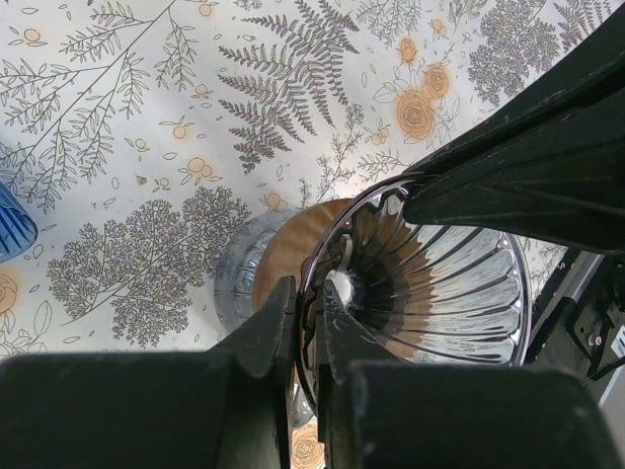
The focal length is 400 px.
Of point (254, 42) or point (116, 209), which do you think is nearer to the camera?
point (116, 209)

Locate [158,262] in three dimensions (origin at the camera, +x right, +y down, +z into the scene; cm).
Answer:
(-10.2, 1.9, 26.0)

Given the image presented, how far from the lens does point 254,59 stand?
11.33 inches

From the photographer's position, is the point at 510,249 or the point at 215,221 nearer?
the point at 510,249

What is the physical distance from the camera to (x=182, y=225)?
26.7 centimetres

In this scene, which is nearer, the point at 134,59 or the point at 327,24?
the point at 134,59

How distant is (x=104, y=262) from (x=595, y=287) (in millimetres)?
495

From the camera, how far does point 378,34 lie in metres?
0.333

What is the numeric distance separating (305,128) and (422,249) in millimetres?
157

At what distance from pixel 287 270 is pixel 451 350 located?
85 millimetres

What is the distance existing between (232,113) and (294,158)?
5.5 centimetres

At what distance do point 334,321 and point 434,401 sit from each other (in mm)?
68

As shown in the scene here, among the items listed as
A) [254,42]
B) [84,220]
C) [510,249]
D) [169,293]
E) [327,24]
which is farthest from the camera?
[327,24]

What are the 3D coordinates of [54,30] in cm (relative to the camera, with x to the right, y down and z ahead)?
(-15.6, -12.3, 23.6)

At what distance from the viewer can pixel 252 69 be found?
0.287 meters

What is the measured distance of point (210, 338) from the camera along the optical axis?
0.274 metres

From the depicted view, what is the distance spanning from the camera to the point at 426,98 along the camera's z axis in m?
0.354

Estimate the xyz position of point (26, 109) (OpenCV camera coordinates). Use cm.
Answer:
(-16.8, -7.3, 23.0)

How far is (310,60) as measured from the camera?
306 millimetres

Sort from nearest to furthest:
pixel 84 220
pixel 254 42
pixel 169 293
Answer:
1. pixel 84 220
2. pixel 169 293
3. pixel 254 42

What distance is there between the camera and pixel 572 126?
11.2 centimetres

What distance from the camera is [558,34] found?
43.0 centimetres

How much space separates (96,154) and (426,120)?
0.875ft
